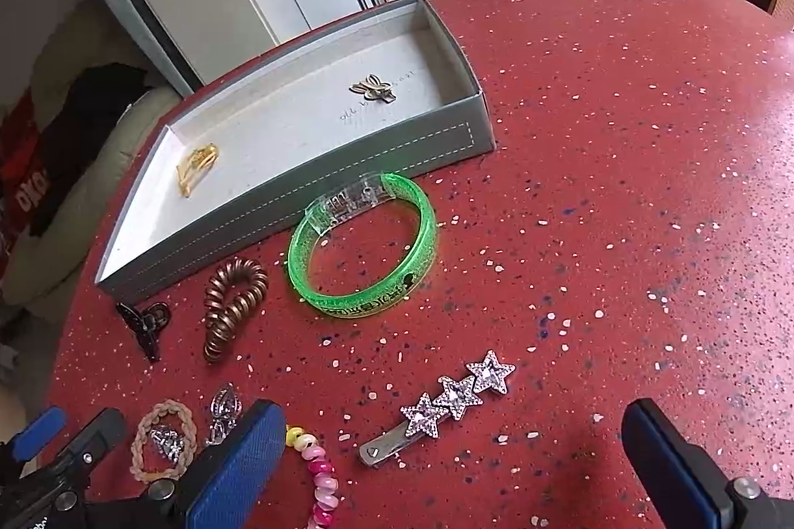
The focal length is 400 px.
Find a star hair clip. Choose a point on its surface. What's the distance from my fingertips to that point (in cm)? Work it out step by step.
Where the fingertips would meet: at (455, 400), depth ≈ 12.9 cm
Star hair clip: at (489, 372), depth ≈ 13.9 cm
Forward = object depth - fingertip depth = 13.9 - 12.9 = 1.0 cm
Right of the fingertips ≈ 1.2 cm
Down from the fingertips ≈ -0.7 cm
Distance = sqrt(forward^2 + right^2 + down^2) = sqrt(1.0^2 + 1.2^2 + (-0.7)^2) = 1.7 cm
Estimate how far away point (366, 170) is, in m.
0.193
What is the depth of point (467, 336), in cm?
15.4
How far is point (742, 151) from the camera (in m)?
0.161
